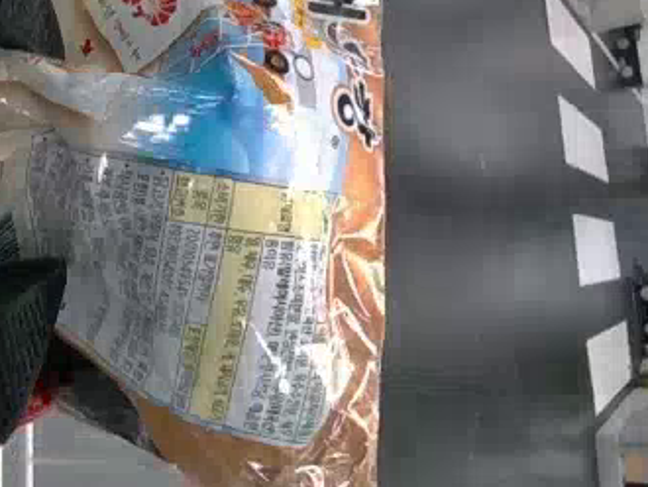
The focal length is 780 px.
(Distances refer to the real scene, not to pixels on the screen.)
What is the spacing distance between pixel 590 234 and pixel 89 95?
5.739 m

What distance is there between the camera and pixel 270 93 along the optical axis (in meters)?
0.165

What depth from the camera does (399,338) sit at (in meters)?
2.882

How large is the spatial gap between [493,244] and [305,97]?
3.783 metres

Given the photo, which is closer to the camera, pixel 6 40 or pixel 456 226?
pixel 6 40

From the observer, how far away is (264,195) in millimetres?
162

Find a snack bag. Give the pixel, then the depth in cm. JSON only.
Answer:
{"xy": [230, 169], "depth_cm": 15.9}

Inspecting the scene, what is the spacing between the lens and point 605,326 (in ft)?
18.560

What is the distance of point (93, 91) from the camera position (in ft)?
0.523

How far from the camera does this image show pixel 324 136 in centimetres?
17.5

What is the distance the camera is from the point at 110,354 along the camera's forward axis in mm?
175

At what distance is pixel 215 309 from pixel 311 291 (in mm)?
21

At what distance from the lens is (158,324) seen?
169 mm

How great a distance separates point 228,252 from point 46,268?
41mm

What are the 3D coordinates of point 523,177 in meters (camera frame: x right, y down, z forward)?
(1.136, -0.379, 4.395)

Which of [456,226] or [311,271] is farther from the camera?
[456,226]

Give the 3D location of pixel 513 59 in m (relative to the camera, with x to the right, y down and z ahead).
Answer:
(1.112, -1.081, 4.450)

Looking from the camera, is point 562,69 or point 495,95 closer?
point 495,95
